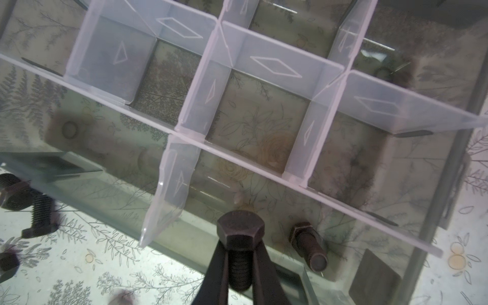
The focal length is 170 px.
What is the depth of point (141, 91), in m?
0.155
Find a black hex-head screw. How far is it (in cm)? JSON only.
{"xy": [43, 228], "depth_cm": 14.8}
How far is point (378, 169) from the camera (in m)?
0.140
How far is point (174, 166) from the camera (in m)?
0.102
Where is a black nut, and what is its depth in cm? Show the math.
Position in the image: (243, 236)
Edge pixels: (217, 230), (264, 230)
Size in the image = 264 - 217 = 47 px
Real size ≈ 2.2 cm
Depth = focal length × real size / size in the image = 170 × 2.2 / 47 = 8.0 cm
